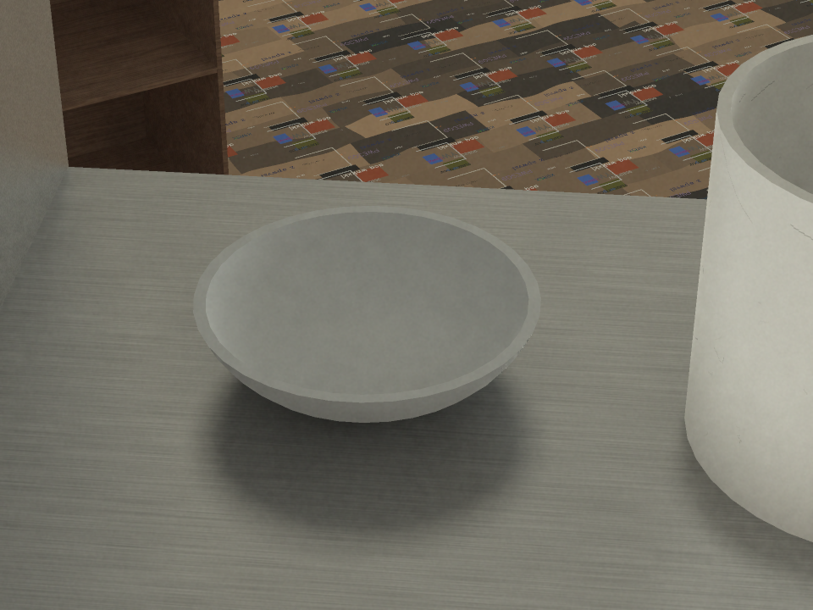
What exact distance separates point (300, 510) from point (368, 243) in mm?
92

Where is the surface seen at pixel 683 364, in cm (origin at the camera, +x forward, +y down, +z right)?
(48.2, 1.5, 6.9)

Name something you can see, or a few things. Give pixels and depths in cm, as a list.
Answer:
- bowl [367,311]: 49.4 cm

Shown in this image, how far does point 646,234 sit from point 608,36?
102.44 inches

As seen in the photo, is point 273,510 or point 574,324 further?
point 574,324

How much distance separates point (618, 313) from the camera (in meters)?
0.500

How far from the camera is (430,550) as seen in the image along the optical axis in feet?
1.394

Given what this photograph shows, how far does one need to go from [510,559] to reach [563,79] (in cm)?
258.6

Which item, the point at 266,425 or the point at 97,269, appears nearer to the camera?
the point at 266,425

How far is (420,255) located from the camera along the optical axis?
50.0 cm

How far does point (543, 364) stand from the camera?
0.482 m

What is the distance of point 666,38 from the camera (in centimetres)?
308.1

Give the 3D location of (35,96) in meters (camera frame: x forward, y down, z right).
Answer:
(0.523, -0.057, -0.101)

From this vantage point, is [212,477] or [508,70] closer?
[212,477]

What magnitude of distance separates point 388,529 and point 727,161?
0.363ft

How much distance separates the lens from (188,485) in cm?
44.3

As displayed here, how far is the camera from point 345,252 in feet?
1.647

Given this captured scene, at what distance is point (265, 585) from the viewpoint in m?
0.416
